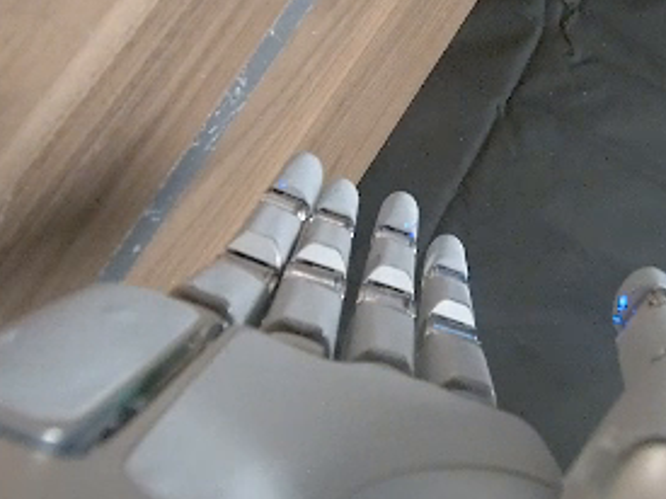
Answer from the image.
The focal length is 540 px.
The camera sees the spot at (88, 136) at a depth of 8.1 in.
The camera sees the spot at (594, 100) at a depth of 19.0 in.
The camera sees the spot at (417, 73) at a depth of 18.8 in.
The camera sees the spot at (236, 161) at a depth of 11.7 in.
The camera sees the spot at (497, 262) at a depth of 19.2 in.
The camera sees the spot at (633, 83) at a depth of 18.8 in.
